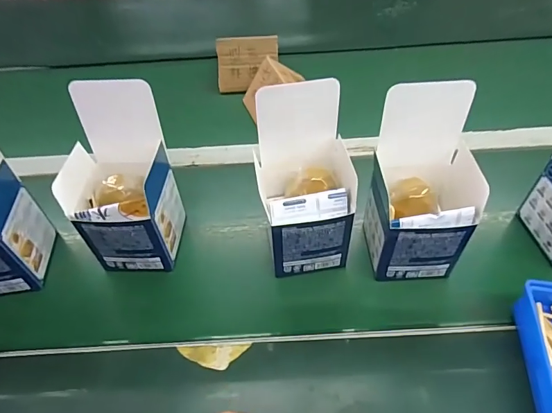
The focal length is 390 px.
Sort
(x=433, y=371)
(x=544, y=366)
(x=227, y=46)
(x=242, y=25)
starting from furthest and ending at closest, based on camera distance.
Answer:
(x=242, y=25) → (x=227, y=46) → (x=433, y=371) → (x=544, y=366)

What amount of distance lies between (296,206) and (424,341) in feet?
0.59

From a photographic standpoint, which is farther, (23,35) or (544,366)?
(23,35)

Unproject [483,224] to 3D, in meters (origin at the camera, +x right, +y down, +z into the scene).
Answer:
(0.249, 0.021, 0.469)

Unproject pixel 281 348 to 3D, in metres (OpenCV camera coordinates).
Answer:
(0.006, 0.135, 0.374)

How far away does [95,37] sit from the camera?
94.2cm

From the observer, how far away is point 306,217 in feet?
1.23

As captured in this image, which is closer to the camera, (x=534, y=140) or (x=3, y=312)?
(x=3, y=312)

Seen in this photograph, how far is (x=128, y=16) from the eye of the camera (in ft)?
2.95

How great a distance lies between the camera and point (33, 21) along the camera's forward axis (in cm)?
91.2

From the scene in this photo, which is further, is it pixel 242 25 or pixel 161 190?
pixel 242 25

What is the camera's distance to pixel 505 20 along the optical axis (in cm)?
69.7

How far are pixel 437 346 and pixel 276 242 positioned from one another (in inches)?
7.28

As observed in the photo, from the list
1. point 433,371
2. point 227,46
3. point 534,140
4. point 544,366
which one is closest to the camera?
point 544,366

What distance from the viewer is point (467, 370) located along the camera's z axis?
36.5cm

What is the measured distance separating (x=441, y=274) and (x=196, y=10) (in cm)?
77.8

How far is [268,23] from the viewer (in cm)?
89.8

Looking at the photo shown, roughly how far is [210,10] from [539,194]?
0.76 m

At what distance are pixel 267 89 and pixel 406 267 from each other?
0.23 meters

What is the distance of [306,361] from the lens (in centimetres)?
36.4

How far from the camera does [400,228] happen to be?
0.36 meters

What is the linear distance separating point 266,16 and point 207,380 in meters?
0.81

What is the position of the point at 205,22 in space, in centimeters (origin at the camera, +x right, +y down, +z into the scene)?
(-16.0, -41.9, 89.2)
